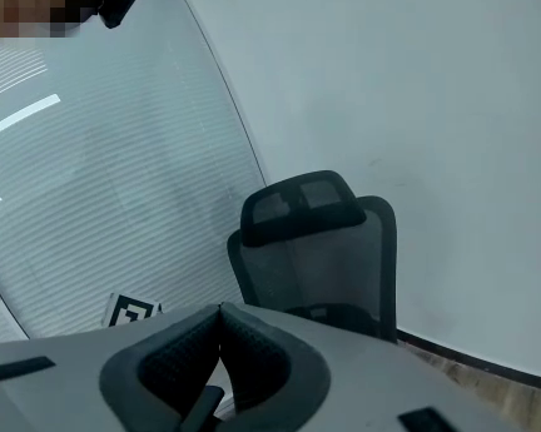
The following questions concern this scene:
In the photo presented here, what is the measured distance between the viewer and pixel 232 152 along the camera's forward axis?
69.3 cm

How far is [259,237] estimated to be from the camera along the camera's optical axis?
1.938 ft

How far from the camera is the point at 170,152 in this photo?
552 millimetres

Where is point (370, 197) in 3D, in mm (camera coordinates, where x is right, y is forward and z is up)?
(292, 546, 52)

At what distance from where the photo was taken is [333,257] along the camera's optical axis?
0.567m

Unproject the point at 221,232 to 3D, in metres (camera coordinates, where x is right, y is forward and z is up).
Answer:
(-0.180, 0.677, -0.061)

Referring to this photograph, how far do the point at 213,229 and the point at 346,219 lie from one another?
1.429ft

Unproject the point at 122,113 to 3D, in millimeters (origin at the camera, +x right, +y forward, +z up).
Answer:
(-462, 439, 338)

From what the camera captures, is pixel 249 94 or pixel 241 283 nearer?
pixel 241 283

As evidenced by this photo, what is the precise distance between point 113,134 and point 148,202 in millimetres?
253

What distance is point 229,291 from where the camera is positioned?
0.704 meters

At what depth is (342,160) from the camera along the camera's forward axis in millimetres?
745

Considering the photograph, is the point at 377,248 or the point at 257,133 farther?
the point at 257,133

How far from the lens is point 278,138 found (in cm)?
76.9

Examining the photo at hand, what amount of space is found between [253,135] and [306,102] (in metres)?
0.248

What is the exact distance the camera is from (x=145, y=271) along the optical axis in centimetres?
51.8

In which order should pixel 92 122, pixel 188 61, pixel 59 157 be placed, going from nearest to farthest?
pixel 59 157 → pixel 92 122 → pixel 188 61

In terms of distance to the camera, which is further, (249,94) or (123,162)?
(249,94)

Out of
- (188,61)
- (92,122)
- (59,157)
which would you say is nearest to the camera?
(59,157)

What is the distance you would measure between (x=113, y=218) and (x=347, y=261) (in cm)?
71.8

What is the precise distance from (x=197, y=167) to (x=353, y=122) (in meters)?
0.591

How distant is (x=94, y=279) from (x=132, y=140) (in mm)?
472

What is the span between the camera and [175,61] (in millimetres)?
528
